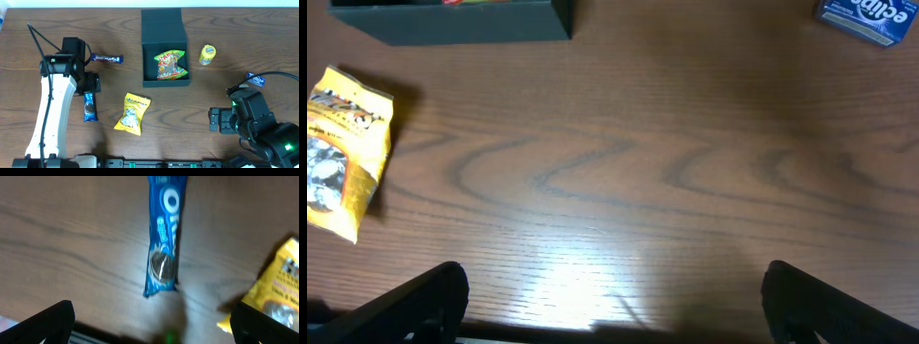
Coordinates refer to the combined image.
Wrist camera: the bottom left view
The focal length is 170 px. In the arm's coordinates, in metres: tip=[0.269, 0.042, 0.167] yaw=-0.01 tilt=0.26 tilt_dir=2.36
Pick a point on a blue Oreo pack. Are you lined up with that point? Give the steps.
Blue Oreo pack: at (165, 233)
Going straight down, the gripper lands at: (169, 247)
Error right in the image ≈ -0.006 m
Error up in the image ≈ 0.018 m
Image right, in the arm's axes = (cos(yaw), sin(yaw)) = (cos(-0.01), sin(-0.01)) = (1.000, -0.010)
Image up, in the arm's axes = (-sin(yaw), cos(yaw)) = (0.010, 1.000)
Move = error right × image right + error up × image up = -0.006 × (1.000, -0.010) + 0.018 × (0.010, 1.000) = (-0.006, 0.018) m
Goal = tip + move = (0.269, 0.042) + (-0.006, 0.018) = (0.263, 0.060) m
Length of the move = √((-0.006)² + 0.018²) = 0.019 m
Lined up (within 0.02 m)? 0.019 < 0.02, so yes
